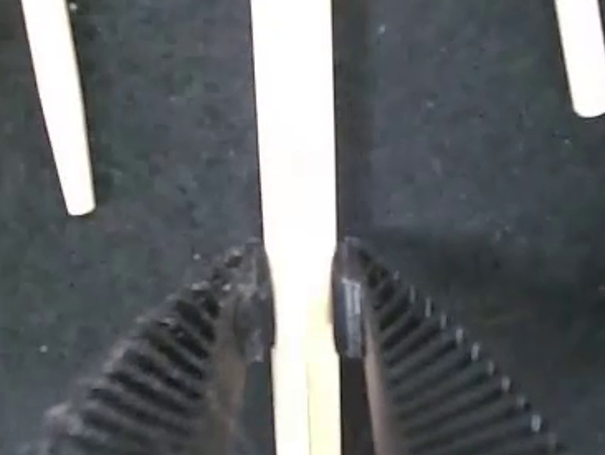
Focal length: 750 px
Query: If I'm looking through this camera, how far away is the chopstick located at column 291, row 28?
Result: The camera is 4.7 in from the chopstick located at column 291, row 28.
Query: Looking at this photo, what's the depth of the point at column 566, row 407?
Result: I'd say 5.8 in.
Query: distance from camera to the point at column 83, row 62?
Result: Its depth is about 4.8 in.
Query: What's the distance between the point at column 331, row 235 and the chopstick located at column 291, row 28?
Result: Just about 1.4 in.
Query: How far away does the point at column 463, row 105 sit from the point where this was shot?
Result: It's roughly 4.9 in from the lens.
